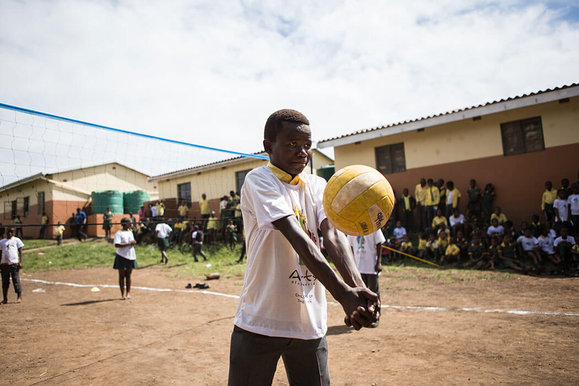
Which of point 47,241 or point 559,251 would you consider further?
point 47,241

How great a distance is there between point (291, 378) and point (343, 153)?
13.8 meters

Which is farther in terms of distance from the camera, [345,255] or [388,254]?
[388,254]

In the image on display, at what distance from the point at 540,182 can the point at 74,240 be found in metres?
22.2

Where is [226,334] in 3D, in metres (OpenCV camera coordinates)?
(-0.90, 2.05, 5.59)

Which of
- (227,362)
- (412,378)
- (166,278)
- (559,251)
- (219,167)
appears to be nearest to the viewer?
(412,378)

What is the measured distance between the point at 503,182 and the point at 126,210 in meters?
20.0

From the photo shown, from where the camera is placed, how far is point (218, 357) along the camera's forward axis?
4.60 m

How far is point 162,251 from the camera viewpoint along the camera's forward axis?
47.2 feet

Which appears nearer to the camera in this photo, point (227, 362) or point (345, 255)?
point (345, 255)

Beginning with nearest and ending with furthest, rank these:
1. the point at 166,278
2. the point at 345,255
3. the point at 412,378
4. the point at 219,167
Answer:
the point at 345,255
the point at 412,378
the point at 166,278
the point at 219,167

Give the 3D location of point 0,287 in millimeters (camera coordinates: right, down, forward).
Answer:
(-8453, 2769, 11344)

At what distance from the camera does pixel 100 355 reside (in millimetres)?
4867

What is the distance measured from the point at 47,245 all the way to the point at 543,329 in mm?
22228

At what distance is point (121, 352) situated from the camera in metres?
4.96

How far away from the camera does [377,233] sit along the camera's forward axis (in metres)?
5.87

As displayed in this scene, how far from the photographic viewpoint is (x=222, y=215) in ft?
52.4

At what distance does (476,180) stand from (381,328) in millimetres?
8500

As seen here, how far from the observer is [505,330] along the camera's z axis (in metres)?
4.86

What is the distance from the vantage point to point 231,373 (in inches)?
73.0

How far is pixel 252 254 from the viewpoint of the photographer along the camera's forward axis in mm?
1947

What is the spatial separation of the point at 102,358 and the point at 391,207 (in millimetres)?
4317

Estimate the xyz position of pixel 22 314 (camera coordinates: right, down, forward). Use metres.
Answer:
(-5.04, 2.30, 7.33)
